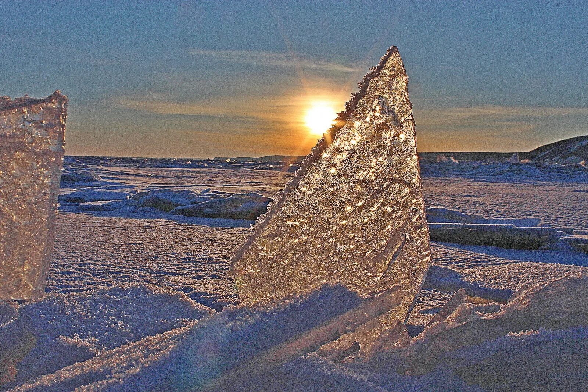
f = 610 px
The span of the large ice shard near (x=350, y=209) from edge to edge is 36.5 centimetres.
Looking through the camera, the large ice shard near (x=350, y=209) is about 144.9 centimetres away.
